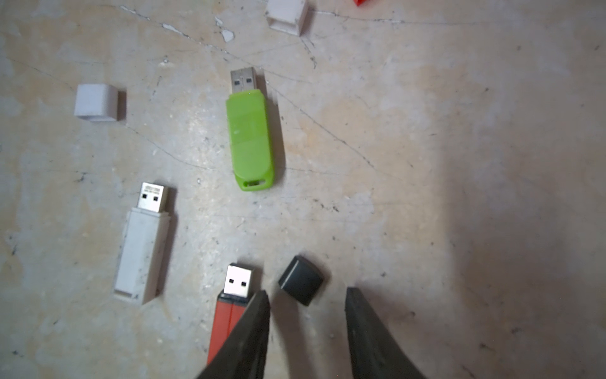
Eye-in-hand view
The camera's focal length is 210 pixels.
- Suppose a toss meant for the green drive at (250, 138) hit the white drive at (142, 252) instead. Did it go wide to the right or left of the target, as seen by the camera?
- left
- A list of the two items meant to run from right to left was accidentally written left to right. Which item heads that mistaken list, the white drive at (142, 252) or the green drive at (250, 138)?
- the white drive
